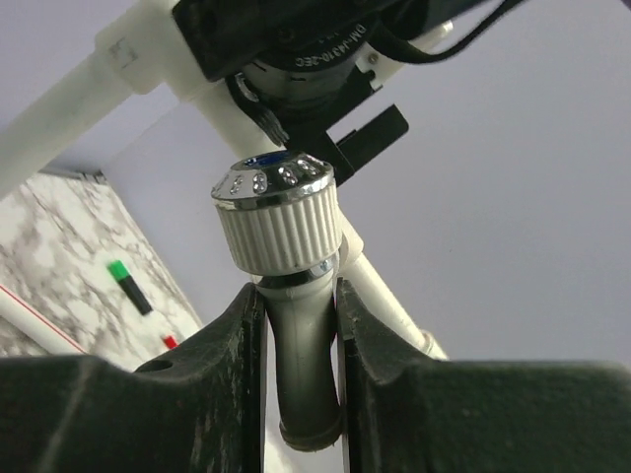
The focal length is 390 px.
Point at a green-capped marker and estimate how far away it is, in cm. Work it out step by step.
Position in the image: (116, 268)
Edges: (112, 262), (148, 312)
Apparent size = √((148 − 112)² + (312 − 262)²) = 62 px
Physical size ≈ 10.5 cm
Distance = focal length × physical size ÷ apparent size = 390 × 10.5 ÷ 62 = 66.0 cm
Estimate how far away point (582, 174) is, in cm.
67.0
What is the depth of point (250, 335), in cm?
9.7
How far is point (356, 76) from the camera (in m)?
0.237
